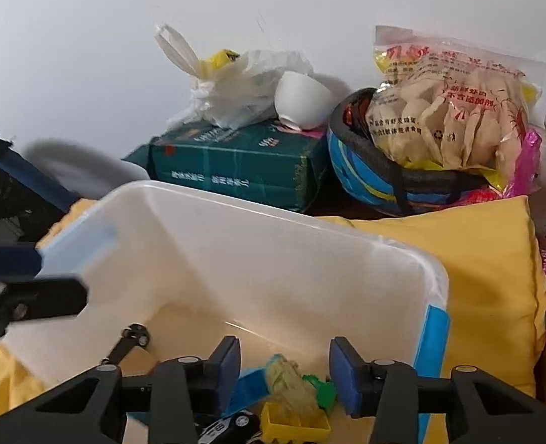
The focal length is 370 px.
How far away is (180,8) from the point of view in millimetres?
600

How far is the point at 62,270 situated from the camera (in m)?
0.25

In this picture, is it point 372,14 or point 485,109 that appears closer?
point 485,109

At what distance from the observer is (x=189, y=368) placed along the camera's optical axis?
3.62 inches

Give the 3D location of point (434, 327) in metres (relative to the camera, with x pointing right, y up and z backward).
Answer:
(0.079, -0.050, -0.165)

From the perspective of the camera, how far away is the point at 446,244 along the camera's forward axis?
0.34 m

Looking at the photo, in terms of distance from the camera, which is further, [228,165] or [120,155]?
[120,155]

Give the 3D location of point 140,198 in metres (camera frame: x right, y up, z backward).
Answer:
(-0.112, 0.021, -0.304)

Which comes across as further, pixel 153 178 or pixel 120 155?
pixel 120 155

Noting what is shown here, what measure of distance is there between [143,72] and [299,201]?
1.519ft

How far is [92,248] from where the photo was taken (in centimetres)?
27.5

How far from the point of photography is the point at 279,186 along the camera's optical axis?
1.639 ft

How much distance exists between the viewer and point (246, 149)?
50.4 centimetres

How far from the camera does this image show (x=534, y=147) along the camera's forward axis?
29.3 cm

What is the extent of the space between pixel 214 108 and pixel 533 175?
433mm

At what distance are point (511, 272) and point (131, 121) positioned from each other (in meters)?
0.78

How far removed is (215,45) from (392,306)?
0.57 metres

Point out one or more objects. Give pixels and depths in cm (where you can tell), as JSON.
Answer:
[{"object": "blue helmet", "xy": [369, 181], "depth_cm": 44.8}, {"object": "green package", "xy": [240, 161], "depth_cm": 50.8}, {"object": "yellow brick", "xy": [295, 425]}, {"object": "beige crumpled wad", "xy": [290, 384]}, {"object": "white bowl", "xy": [305, 98], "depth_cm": 51.2}, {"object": "snack bag", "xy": [444, 116], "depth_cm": 38.8}]
